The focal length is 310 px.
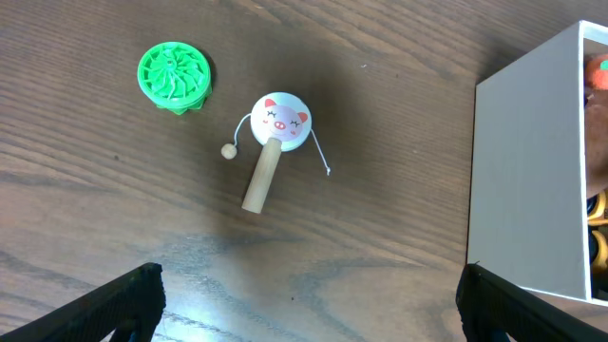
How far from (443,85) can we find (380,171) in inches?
4.44

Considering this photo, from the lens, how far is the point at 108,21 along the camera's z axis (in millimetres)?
251

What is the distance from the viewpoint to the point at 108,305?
0.237 ft

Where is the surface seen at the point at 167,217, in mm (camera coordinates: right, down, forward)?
(-104, 34, 231)

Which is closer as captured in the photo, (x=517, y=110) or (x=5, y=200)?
(x=5, y=200)

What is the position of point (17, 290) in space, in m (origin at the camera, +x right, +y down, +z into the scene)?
(-0.194, 0.080, 0.206)

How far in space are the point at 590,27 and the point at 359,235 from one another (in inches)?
8.66

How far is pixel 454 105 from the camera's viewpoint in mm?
298

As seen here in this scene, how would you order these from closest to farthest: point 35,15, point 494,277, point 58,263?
1. point 494,277
2. point 58,263
3. point 35,15

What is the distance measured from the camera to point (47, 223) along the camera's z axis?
0.708 feet

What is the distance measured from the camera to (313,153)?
0.861 ft

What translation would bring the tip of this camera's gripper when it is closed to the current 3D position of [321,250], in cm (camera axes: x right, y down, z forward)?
(1.3, 3.0, 15.3)

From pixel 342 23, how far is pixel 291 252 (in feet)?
0.706

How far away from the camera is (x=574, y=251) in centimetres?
17.9

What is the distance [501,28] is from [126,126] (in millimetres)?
379

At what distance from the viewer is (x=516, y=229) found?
8.76 inches

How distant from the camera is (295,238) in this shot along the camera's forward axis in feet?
0.807

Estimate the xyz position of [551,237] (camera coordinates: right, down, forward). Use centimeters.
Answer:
(15.6, 4.2, 19.4)

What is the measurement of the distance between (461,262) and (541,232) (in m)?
0.081

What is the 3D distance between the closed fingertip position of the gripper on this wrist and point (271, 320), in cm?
15.9

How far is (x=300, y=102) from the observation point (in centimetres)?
25.9

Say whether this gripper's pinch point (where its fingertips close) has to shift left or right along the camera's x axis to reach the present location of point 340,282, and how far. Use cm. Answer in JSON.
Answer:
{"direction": "right", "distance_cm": 2.8}

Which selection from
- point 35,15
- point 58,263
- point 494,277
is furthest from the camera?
point 35,15

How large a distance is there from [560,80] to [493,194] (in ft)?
0.310

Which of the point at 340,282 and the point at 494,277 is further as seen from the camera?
the point at 340,282

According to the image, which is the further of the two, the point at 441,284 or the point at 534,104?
the point at 441,284

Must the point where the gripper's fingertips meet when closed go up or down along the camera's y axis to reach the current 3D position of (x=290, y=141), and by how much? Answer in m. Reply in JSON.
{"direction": "up", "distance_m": 0.058}
